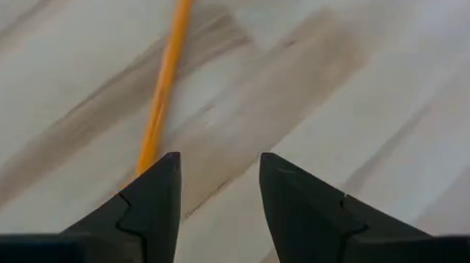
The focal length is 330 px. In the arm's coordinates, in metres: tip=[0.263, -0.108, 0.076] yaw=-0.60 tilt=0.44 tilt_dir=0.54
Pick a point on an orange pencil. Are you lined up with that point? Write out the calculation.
Orange pencil: at (155, 115)
Where the gripper would land: (184, 151)
Gap right in the picture ≈ -0.016 m
Gap up in the picture ≈ 0.020 m
Picture right, in the arm's axes = (cos(yaw), sin(yaw)) = (cos(-0.60), sin(-0.60)) = (0.825, -0.565)
Picture up, in the arm's axes = (-sin(yaw), cos(yaw)) = (0.565, 0.825)
Move = gap right · picture right + gap up · picture up = -0.016 · (0.825, -0.565) + 0.020 · (0.565, 0.825) = (-0.002, 0.026) m
New position = tip + move = (0.263, -0.108) + (-0.002, 0.026) = (0.261, -0.082) m
Distance to move = √((-0.002)² + 0.026²) = 0.026 m
Lined up (within 0.02 m)? 0.026 ≥ 0.02, so no
